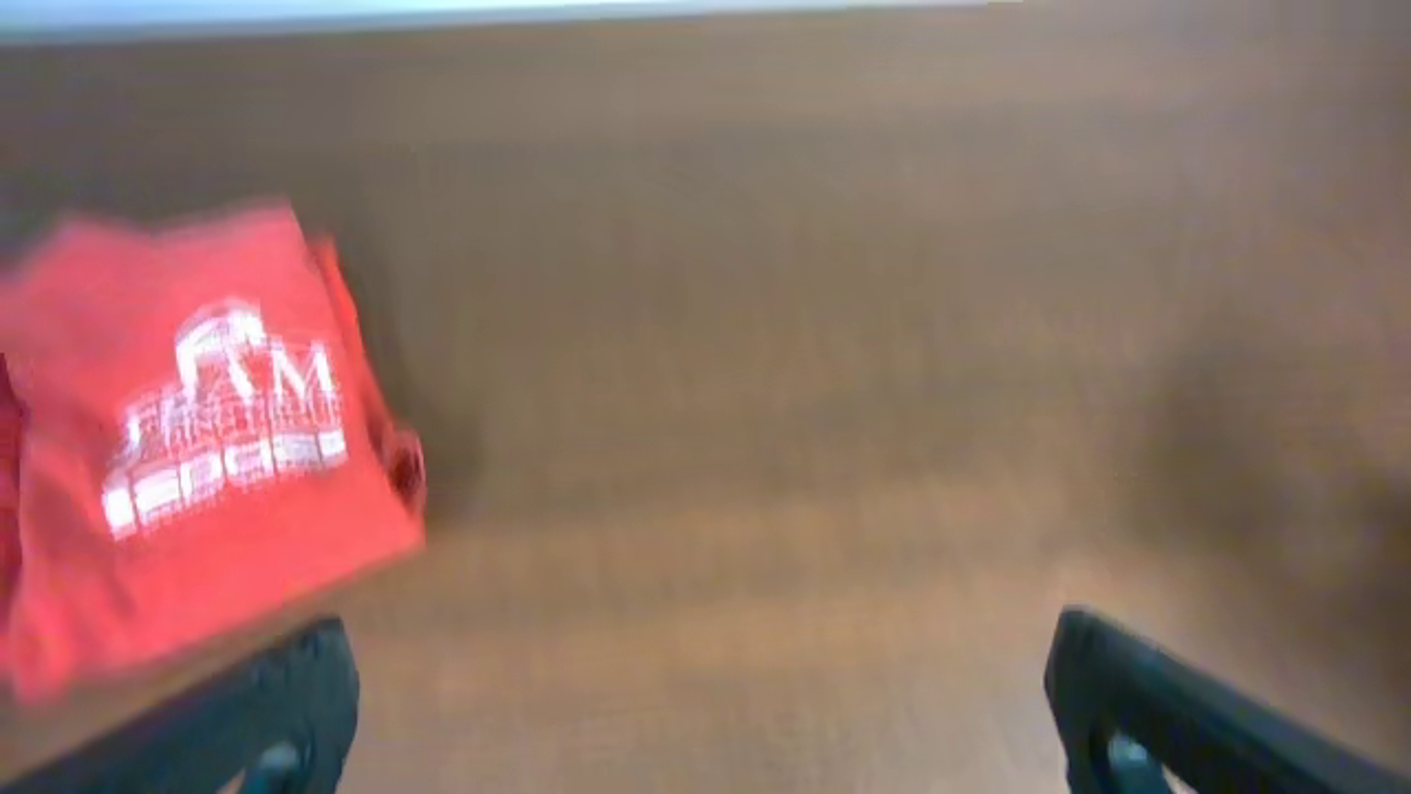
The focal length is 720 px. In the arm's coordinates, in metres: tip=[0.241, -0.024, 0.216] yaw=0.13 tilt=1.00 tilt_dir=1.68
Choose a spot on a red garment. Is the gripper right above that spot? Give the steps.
Red garment: at (212, 440)
Going straight down, the gripper lands at: (686, 773)
Error right in the picture ≈ -0.199 m
Error up in the picture ≈ 0.115 m
Picture right, in the arm's axes = (cos(yaw), sin(yaw)) = (cos(0.13), sin(0.13)) = (0.992, 0.130)
Picture up, in the arm's axes = (-sin(yaw), cos(yaw)) = (-0.130, 0.992)
Move = error right × picture right + error up × picture up = -0.199 × (0.992, 0.130) + 0.115 × (-0.130, 0.992) = (-0.212, 0.088) m
Goal = tip + move = (0.241, -0.024) + (-0.212, 0.088) = (0.029, 0.064) m
Distance to move = √((-0.212)² + 0.088²) = 0.230 m
Lined up (within 0.02 m)? 0.230 ≥ 0.02, so no
